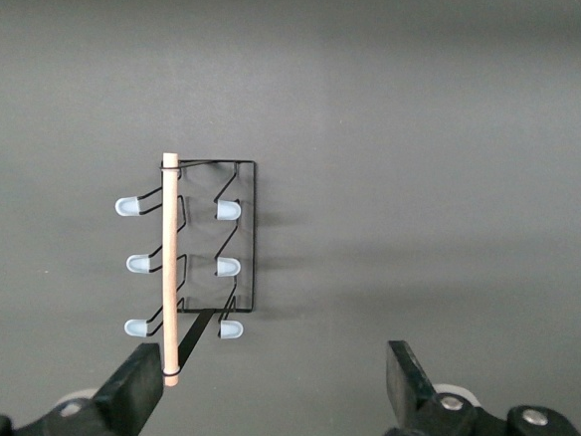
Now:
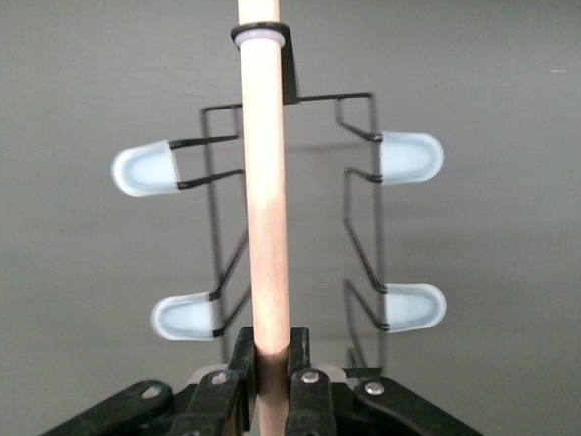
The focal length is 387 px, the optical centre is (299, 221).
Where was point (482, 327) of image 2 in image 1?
[528, 330]
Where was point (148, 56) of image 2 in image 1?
[247, 106]
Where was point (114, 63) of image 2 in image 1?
[218, 112]
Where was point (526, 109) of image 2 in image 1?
[562, 146]
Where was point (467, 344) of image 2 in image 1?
[515, 346]
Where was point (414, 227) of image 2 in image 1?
[469, 246]
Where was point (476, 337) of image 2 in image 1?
[523, 340]
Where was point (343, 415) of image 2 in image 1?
on the gripper
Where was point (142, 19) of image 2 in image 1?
[243, 76]
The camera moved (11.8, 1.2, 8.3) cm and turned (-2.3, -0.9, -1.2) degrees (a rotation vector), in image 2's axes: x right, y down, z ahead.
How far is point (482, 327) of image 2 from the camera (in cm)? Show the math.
In image 1: (528, 330)
Lens distortion: small
Without the rotation = (528, 330) rotated by (2.3, 0.9, 1.2) degrees = (532, 319)
Parallax in x = 532 − 482 = 50 px
Pixels from centre = 532 − 299 = 233 px
Depth = (focal length × move right − pixels from centre × move ahead) ÷ parallax = (387 × 11.8 − 233 × 8.3) ÷ 50 = (4566.6 − 1933.9) ÷ 50 = 2632.7 ÷ 50 = 52.7 cm
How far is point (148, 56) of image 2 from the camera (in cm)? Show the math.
In image 1: (247, 106)
Lens distortion: small
Without the rotation = (247, 106) rotated by (2.3, 0.9, 1.2) degrees = (255, 88)
Parallax in x = 255 − 148 = 107 px
Pixels from centre = 255 − 299 = -44 px
Depth = (focal length × move right − pixels from centre × move ahead) ÷ parallax = (387 × 11.8 − (-44) × 8.3) ÷ 107 = (4566.6 − (-365.2)) ÷ 107 = 4931.8 ÷ 107 = 46.1 cm
